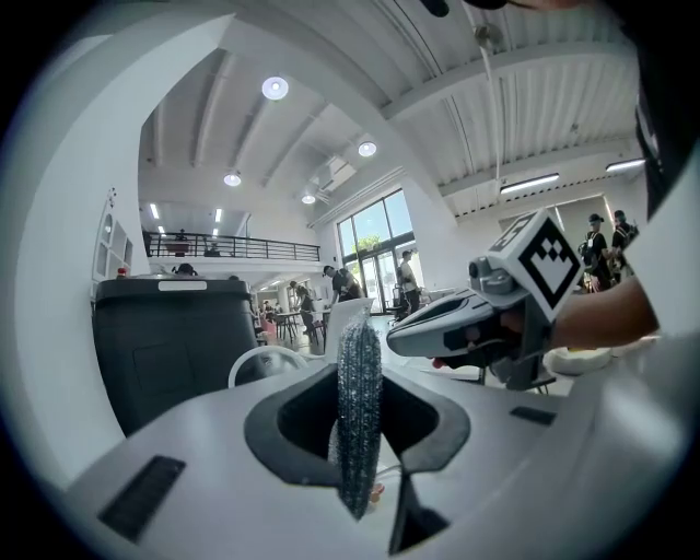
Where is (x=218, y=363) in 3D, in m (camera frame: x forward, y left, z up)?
(0.382, 0.407, -0.256)

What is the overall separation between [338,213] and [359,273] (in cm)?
265.2

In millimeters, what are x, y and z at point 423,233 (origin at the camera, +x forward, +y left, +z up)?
(4494, -2086, 1350)

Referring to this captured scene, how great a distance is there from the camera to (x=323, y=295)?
658.6cm

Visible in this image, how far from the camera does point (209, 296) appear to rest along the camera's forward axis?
387mm

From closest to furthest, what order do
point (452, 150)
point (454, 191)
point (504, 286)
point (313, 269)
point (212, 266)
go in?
point (504, 286)
point (452, 150)
point (454, 191)
point (212, 266)
point (313, 269)

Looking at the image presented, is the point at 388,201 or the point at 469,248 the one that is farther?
the point at 388,201

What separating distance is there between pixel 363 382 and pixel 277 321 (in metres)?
5.706

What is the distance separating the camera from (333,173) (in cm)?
473.8

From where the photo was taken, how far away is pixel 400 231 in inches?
207.74

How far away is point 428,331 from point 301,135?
5343 millimetres

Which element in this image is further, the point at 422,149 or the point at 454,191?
the point at 454,191

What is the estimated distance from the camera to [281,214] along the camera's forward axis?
619.3 cm

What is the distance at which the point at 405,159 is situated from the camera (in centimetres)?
163.5

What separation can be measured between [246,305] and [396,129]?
6.329ft

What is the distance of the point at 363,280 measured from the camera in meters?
6.393

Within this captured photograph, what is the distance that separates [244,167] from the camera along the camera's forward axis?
160.59 inches
